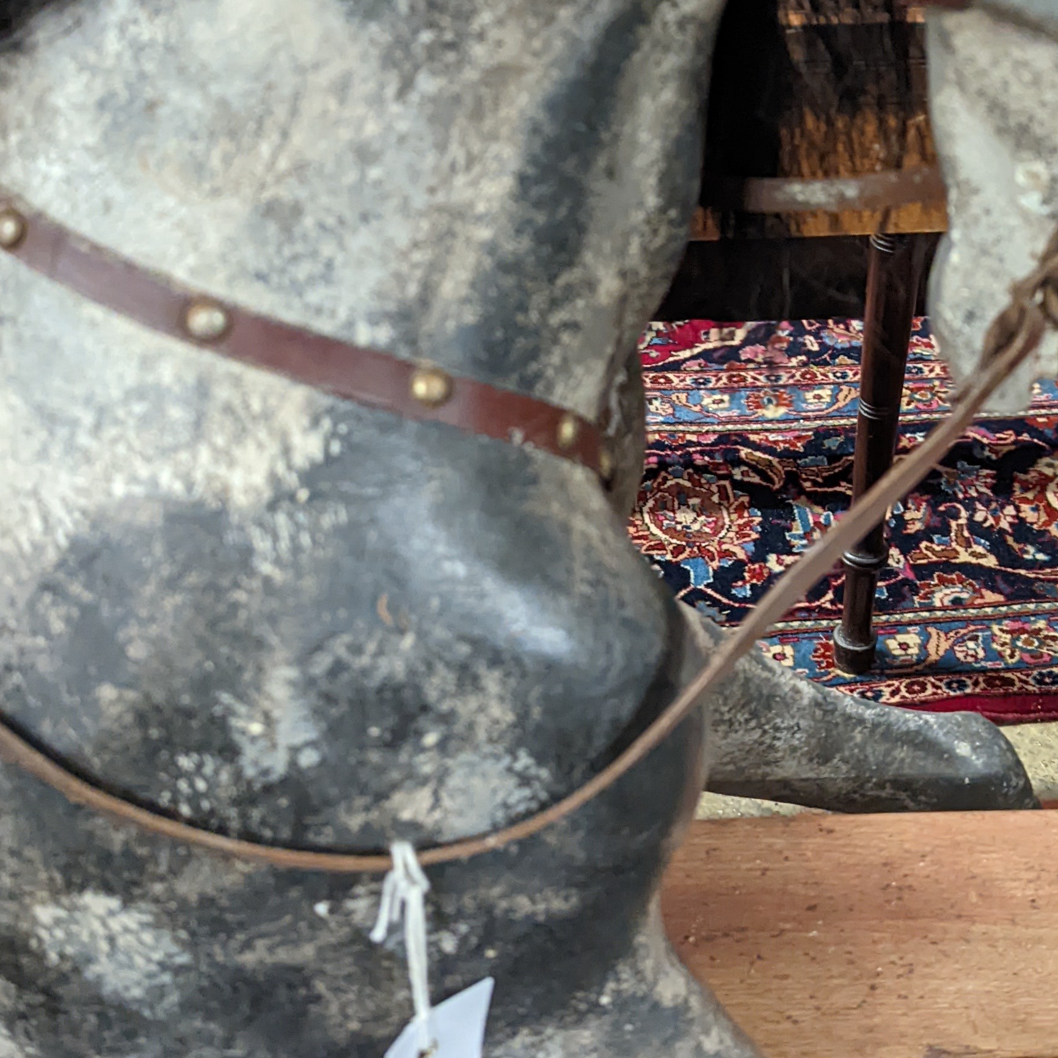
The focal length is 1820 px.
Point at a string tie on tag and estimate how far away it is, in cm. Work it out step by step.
Pixel: (408, 923)
Opposite edges: (396, 838), (426, 1047)
Size in pixels = √((426 - 396)² + (1047 - 838)²) = 211 px
True size ≈ 5.5 cm
Distance = focal length × true size / size in pixels = 1820 × 5.5 / 211 = 47.4 cm
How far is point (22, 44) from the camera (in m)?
0.468
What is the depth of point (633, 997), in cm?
52.0
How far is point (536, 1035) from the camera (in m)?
0.508
